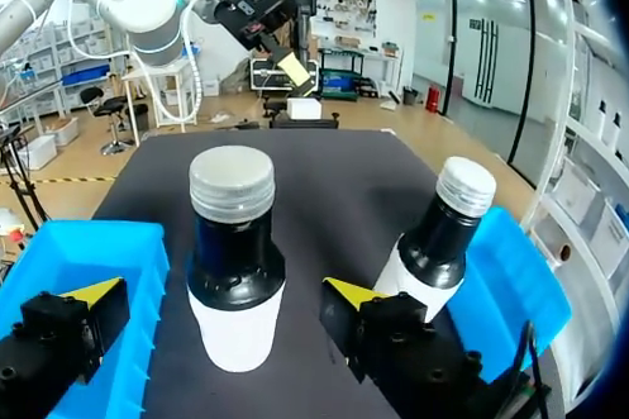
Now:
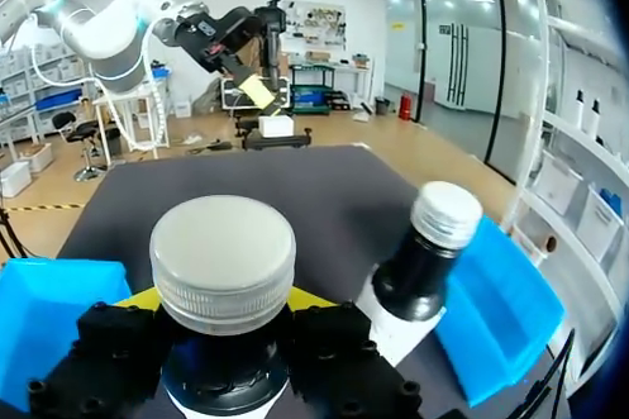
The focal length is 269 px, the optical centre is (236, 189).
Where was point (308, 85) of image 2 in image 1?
[337, 70]
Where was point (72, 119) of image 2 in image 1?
[100, 94]
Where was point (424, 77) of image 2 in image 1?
[453, 71]
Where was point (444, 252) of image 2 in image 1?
[464, 220]
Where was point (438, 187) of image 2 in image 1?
[460, 161]
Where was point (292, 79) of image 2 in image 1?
[322, 62]
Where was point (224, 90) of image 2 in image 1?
[253, 70]
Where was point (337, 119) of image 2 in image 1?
[364, 106]
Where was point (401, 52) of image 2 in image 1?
[431, 43]
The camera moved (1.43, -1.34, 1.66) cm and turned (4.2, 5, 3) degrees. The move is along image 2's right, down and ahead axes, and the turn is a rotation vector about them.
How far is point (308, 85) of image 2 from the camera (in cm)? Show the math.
Same point in image 1: (337, 70)
Lens distortion: too large to triangulate
Depth ≈ 394.9 cm
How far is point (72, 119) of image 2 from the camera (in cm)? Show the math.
Same point in image 1: (100, 94)
Lens distortion: too large to triangulate
Depth ≈ 223.1 cm
